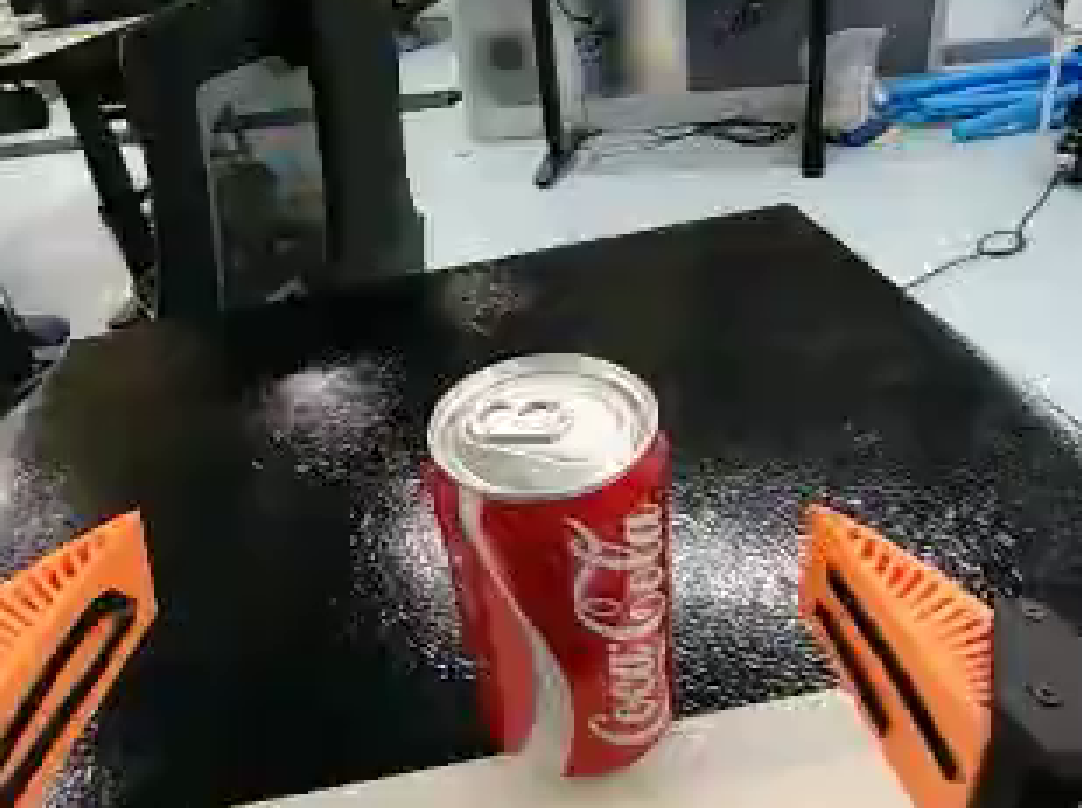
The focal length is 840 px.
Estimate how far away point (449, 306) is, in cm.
49.3
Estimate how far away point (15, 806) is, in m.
0.133
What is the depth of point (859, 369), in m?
0.376
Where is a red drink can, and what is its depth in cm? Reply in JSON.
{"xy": [548, 477], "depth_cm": 18.3}
